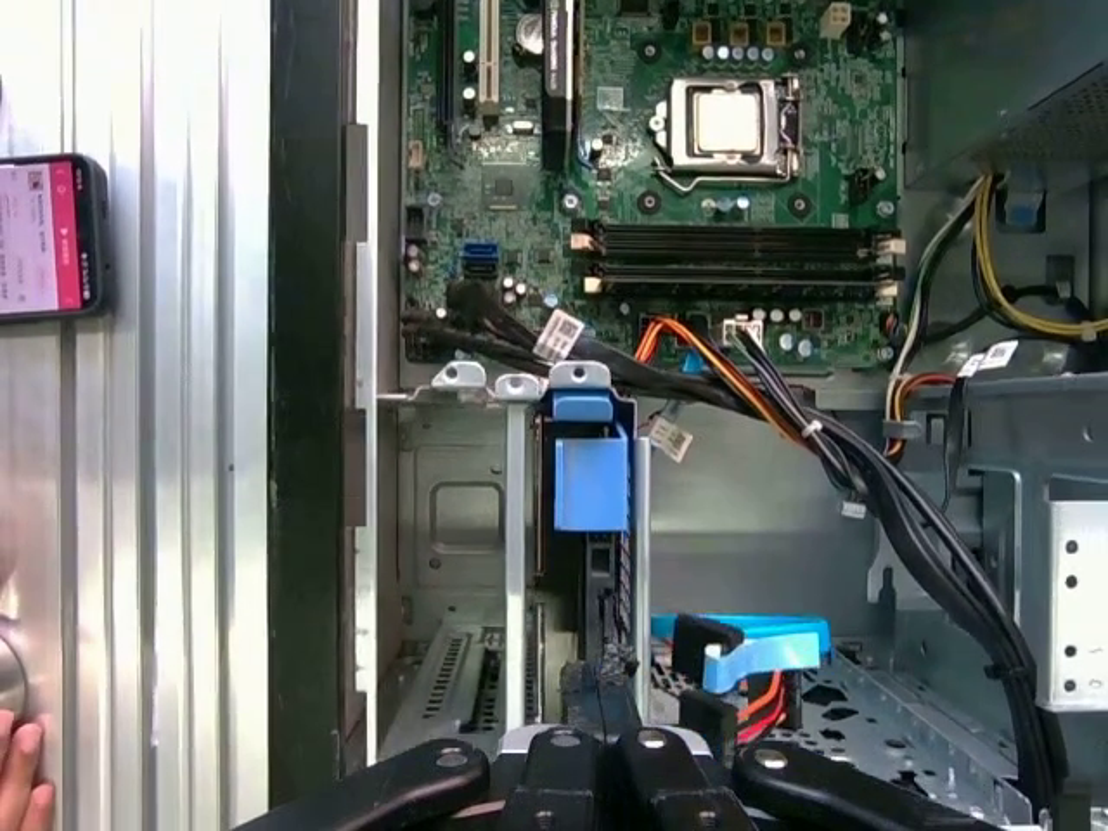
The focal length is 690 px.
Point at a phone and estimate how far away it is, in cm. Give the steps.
Pixel: (56, 264)
Edge pixels: (55, 156), (55, 317)
Size in pixels = 317 - 156 = 161 px
Real size: about 7.9 cm
Distance = focal length * real size / size in pixels = 690 * 7.9 / 161 = 33.9 cm
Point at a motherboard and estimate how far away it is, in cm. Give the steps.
Pixel: (625, 163)
Edge pixels: (405, 186), (897, 186)
Size in pixels = 897 - 405 = 492 px
Real size: about 24.5 cm
Distance = focal length * real size / size in pixels = 690 * 24.5 / 492 = 34.4 cm
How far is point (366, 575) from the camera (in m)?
0.184
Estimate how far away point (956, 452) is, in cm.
27.6
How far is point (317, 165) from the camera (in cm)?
17.6
